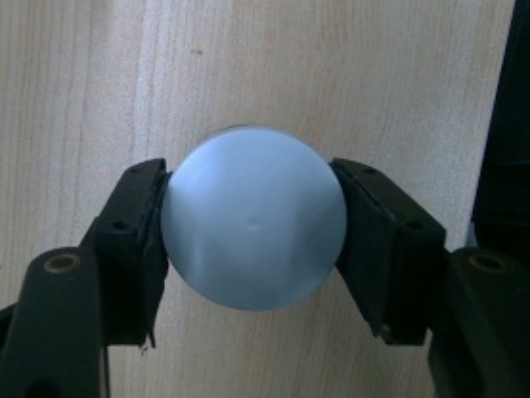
### Tell me the width of the small round tin @ (x=253, y=234) in the real world. (in inches) Digits only.
1.5

